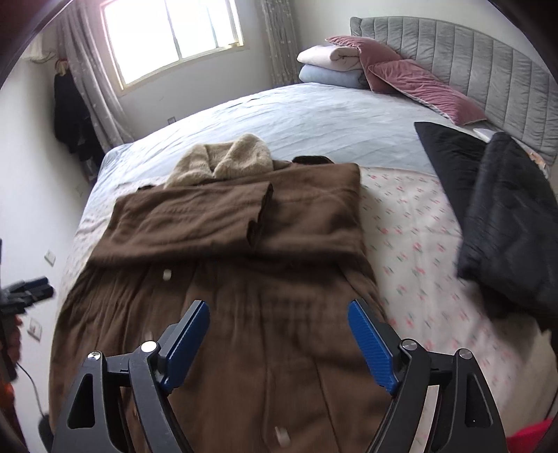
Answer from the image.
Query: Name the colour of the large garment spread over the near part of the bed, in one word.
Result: Brown
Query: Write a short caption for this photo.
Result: Garment being folded on a bed
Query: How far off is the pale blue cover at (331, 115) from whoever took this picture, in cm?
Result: approximately 70.1 centimetres
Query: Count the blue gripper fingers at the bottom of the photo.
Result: Two
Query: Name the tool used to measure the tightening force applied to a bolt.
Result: Torque wrench
